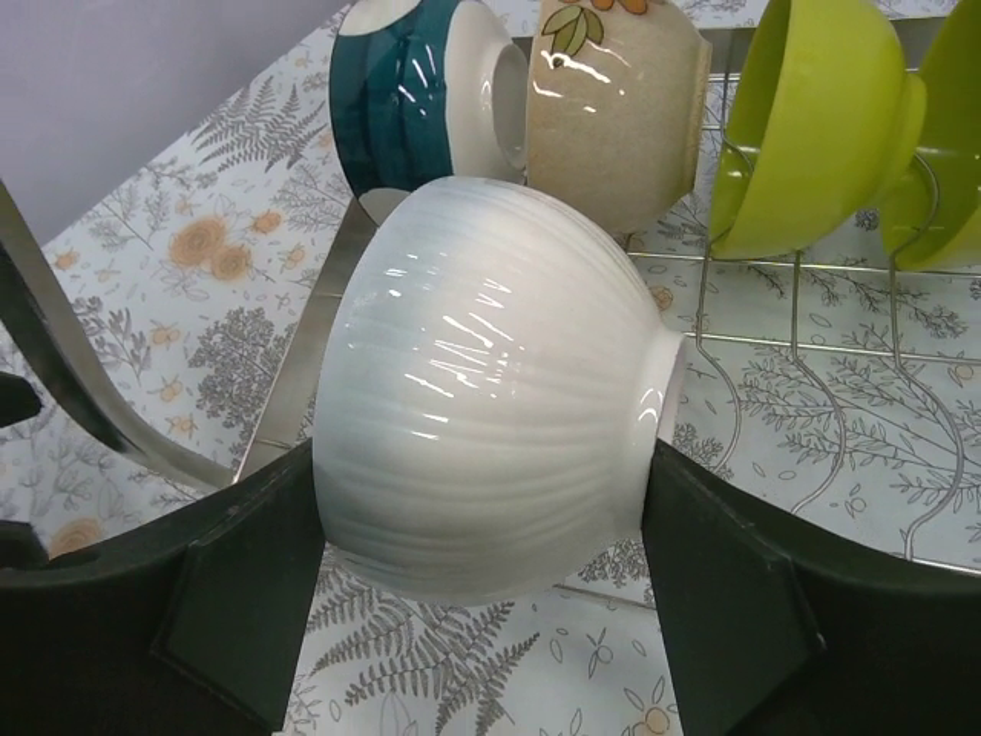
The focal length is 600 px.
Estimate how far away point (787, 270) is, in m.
0.317
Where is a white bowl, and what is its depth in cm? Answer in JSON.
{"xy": [498, 391], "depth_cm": 11.8}
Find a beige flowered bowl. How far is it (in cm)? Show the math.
Position in the image: (618, 80)
Opposite edges: (528, 102), (700, 125)
Apparent size = √((700 - 528)² + (125 - 102)²) = 174 px
True size ≈ 6.9 cm
Depth = focal length × true size / apparent size = 600 × 6.9 / 174 = 23.8 cm
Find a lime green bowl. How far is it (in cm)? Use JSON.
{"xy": [830, 108], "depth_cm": 20.5}
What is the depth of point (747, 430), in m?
0.286
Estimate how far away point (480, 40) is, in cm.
25.2
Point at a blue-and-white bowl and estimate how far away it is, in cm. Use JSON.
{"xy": [426, 88], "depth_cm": 24.3}
